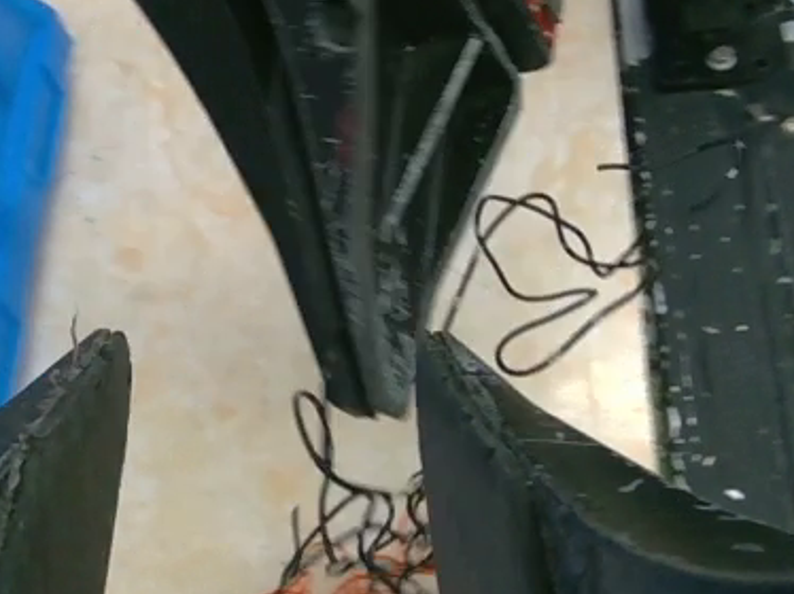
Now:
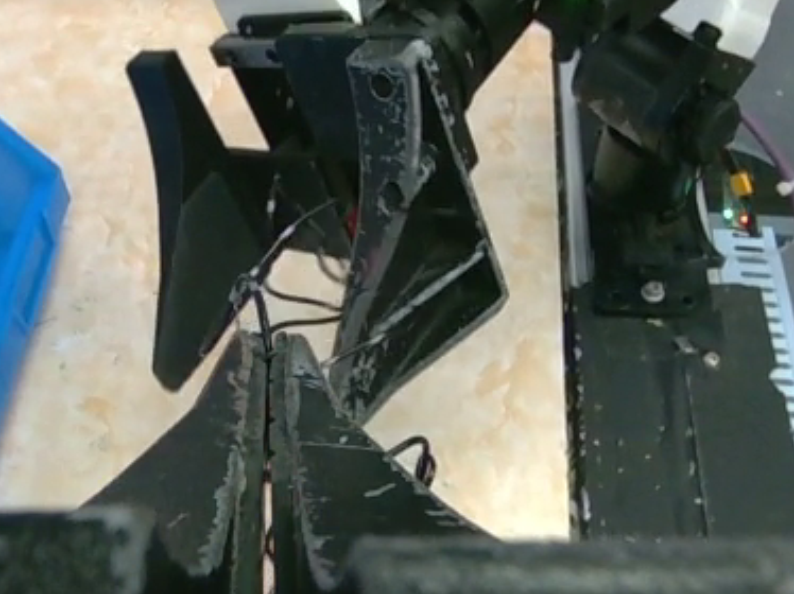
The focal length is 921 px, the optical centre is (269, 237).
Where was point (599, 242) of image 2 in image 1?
[657, 13]
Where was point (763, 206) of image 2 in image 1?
out of view
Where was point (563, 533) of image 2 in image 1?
[635, 331]
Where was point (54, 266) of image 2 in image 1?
[67, 117]
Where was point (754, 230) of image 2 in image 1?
out of view
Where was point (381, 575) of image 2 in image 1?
on the gripper
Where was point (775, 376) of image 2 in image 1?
out of view
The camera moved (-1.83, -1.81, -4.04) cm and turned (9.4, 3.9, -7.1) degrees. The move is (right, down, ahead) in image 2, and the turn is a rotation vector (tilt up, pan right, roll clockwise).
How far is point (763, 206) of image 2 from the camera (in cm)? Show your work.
Same point in image 1: out of view, so can't triangulate
Depth ~ 59.8 cm
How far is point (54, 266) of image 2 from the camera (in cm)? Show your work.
Same point in image 1: (67, 117)
Lens distortion: small
Corrected for the turn = (67, 117) rotated by (-9.4, -3.9, 7.1) degrees = (10, 240)
Disparity in x = 10 - 54 = -44 px
Pixels from centre = 10 - 269 = -259 px
Depth = (focal length * move right - pixels from centre * move ahead) / disparity = (921 * (-1.83) - (-259) * (-4.04)) / (-44) = (-1685.43 - 1046.36) / (-44) = -2731.79 / (-44) = 62.1 cm
